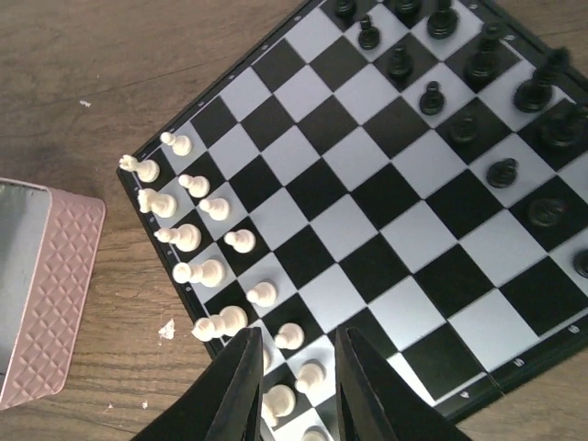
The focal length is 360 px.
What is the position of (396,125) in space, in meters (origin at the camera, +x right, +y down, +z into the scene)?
(0.066, -0.060, 0.227)

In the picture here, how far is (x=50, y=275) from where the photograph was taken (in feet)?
0.897

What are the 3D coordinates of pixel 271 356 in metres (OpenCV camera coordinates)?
(-0.013, 0.087, 0.230)

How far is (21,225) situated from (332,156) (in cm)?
31.3

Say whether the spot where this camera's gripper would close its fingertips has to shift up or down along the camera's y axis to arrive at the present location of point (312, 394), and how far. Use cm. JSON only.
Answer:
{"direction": "down", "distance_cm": 7.2}

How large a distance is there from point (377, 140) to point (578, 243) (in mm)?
123

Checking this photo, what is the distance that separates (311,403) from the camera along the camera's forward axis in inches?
8.58

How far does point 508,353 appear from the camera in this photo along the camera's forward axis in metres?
0.190

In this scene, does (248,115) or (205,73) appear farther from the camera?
(205,73)

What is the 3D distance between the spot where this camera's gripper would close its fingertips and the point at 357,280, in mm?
131

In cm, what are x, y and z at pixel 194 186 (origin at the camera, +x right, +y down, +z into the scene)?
(-7.0, -2.5, 25.7)

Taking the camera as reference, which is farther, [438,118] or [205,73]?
[205,73]

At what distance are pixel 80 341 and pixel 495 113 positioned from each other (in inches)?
14.04

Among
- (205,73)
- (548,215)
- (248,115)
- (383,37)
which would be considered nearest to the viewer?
(548,215)

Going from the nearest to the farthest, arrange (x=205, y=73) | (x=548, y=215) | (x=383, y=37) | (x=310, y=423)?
(x=548, y=215) < (x=310, y=423) < (x=383, y=37) < (x=205, y=73)

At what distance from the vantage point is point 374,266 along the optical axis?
0.218m

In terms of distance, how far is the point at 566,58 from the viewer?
16.6 cm

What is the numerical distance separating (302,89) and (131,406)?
0.274 m

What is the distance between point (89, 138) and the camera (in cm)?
33.7

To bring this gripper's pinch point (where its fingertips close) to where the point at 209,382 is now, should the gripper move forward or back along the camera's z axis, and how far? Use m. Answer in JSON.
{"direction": "back", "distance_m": 0.031}

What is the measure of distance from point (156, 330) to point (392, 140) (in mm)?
225

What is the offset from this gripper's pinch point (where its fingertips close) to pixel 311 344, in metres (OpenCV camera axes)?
(0.011, 0.043, 0.128)

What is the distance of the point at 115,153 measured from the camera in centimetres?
32.3

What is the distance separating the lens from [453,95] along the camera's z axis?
218 millimetres

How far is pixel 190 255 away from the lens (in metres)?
0.261

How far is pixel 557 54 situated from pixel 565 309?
12.6 cm

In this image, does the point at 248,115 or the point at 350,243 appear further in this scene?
the point at 248,115
